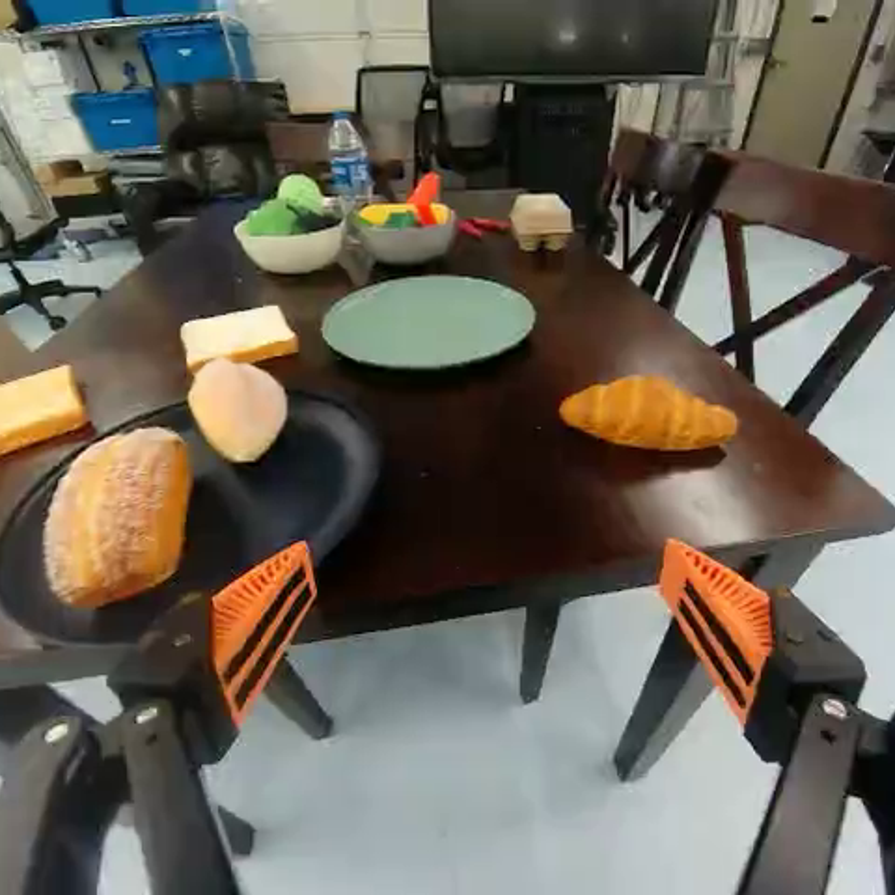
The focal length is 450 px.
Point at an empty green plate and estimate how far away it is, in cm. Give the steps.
Position in the image: (431, 323)
Edges: (321, 333), (536, 314)
Size in the image = √((536 − 321)² + (333 − 314)²) = 216 px
True size ≈ 24.8 cm
Distance from the camera = focal length × true size / size in the image = 450 × 24.8 / 216 = 51.7 cm
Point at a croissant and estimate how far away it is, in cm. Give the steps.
Position in the image: (646, 414)
Edges: (562, 404), (739, 421)
Size in the image = √((739 − 562)² + (421 − 404)²) = 178 px
True size ≈ 13.7 cm
Distance from the camera = focal length × true size / size in the image = 450 × 13.7 / 178 = 34.6 cm
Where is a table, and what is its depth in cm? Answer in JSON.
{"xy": [480, 457], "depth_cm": 36.2}
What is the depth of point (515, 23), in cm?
263.2
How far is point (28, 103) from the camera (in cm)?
251.2
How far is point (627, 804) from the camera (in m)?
0.73
